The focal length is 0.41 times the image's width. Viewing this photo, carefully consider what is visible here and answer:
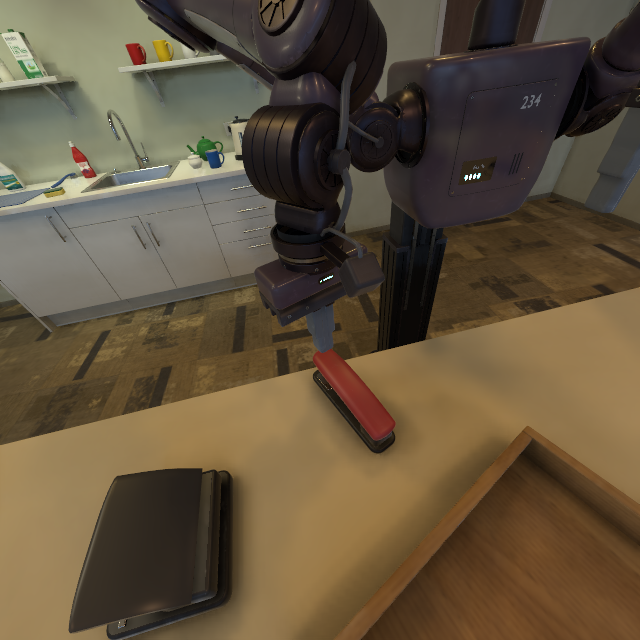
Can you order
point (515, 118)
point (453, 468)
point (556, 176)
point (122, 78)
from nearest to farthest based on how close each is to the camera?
point (453, 468) → point (515, 118) → point (122, 78) → point (556, 176)

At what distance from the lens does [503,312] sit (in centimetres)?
186.5

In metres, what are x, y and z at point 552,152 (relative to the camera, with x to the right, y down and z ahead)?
(2.341, -1.687, 2.810)

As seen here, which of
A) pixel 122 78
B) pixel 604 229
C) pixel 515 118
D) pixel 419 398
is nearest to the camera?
pixel 419 398

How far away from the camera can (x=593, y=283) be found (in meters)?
1.988

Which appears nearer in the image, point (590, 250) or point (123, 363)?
point (123, 363)

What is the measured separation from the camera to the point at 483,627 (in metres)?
0.222

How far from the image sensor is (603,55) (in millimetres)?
457

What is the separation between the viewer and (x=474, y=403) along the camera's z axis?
372mm

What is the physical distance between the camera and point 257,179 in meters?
0.216

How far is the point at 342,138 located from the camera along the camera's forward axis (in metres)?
0.189

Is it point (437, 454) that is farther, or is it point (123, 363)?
point (123, 363)

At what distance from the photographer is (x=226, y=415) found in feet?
1.301

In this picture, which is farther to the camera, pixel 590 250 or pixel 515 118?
pixel 590 250

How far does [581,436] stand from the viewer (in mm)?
328

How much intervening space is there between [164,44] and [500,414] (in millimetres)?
2465

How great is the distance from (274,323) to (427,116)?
1.689 metres

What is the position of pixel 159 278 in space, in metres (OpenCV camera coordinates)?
(-1.224, -0.317, 2.129)

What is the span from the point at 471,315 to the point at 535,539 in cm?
182.7

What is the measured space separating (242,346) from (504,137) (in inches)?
67.00

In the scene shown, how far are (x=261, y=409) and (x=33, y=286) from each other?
251.0cm

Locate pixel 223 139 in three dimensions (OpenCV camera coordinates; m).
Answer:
(-0.740, -1.385, 2.142)

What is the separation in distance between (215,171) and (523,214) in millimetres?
2983
